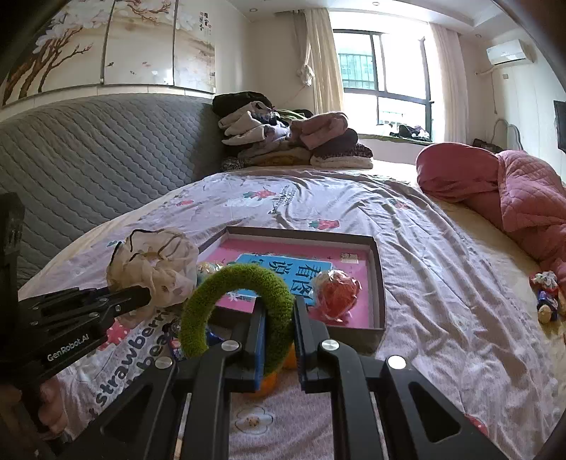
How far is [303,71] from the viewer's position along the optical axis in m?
2.06

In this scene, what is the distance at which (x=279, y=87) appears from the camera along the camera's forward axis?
2.30 metres

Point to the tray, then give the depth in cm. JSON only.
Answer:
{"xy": [380, 283], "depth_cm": 26.5}

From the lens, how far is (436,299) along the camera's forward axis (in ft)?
0.80

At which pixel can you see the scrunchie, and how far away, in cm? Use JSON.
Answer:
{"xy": [156, 269], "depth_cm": 15.9}

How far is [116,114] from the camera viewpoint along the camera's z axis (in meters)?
0.60

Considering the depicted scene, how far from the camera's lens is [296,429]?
5.39 inches

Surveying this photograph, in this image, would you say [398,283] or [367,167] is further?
[367,167]

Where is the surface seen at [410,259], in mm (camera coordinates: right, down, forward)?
(237, 21, 345)

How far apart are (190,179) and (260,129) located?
1.761 feet

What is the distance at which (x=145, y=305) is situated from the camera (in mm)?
158

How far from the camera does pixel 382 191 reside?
656 mm

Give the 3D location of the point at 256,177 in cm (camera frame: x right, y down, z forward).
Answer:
(-10.8, -31.3, 93.2)

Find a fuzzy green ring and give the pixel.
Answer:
[241,304]

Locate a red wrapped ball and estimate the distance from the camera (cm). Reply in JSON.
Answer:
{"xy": [336, 294], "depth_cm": 22.5}

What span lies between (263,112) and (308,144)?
0.48 meters

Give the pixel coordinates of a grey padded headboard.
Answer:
[88,149]

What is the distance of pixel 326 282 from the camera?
0.24m

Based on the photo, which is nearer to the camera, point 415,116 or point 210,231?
point 210,231

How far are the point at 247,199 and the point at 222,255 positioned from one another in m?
0.33

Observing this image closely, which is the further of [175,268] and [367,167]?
[367,167]

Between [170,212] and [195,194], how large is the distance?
0.19 metres
